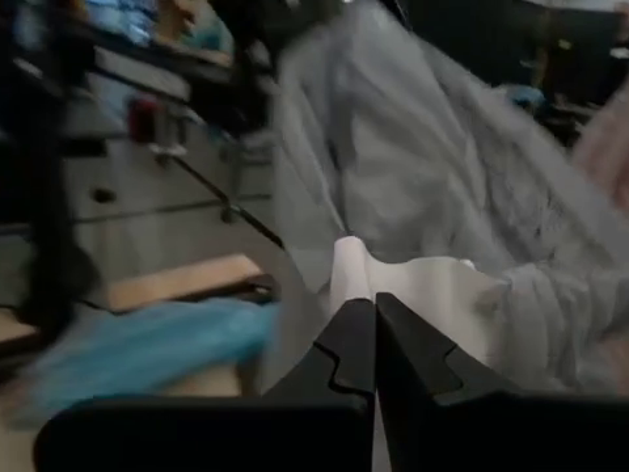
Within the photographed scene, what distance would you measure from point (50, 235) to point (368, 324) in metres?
0.569

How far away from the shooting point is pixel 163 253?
7.676 ft

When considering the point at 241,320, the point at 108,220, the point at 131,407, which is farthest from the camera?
the point at 108,220

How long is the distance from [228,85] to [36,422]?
0.438 meters

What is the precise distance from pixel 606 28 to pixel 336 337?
2.554m

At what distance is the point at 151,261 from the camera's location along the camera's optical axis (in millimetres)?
2263

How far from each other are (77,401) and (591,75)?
2483 millimetres

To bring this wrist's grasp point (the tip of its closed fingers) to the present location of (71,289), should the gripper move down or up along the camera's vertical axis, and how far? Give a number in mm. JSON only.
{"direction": "down", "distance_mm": 51}

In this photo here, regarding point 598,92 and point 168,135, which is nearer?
point 598,92

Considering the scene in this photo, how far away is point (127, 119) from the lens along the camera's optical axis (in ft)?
12.029

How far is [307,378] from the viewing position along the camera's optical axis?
63mm

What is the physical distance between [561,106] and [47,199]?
238.8cm

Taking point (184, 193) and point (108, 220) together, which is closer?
point (108, 220)

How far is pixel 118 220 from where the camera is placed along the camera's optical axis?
102.11 inches

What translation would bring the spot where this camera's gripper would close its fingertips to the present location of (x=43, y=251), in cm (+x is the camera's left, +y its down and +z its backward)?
(35.9, 0.0, -43.8)

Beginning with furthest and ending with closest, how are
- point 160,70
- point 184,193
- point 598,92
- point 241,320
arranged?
1. point 184,193
2. point 598,92
3. point 241,320
4. point 160,70

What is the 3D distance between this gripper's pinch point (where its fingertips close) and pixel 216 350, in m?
0.591

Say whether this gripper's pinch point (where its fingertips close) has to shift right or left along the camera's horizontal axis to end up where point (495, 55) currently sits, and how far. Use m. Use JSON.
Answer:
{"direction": "right", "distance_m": 1.128}

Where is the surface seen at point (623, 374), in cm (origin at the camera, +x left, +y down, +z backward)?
(-68.3, 30.6, -90.9)

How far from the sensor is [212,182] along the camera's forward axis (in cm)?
315.7

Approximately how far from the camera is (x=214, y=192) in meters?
3.110

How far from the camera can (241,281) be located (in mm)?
850

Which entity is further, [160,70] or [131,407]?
[160,70]

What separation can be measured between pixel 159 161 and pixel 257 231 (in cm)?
131.7

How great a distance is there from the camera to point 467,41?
9.217ft

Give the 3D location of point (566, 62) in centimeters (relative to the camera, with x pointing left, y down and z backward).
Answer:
(-126.9, -87.4, -208.4)

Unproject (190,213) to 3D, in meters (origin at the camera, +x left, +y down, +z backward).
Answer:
(0.812, -0.150, -2.811)
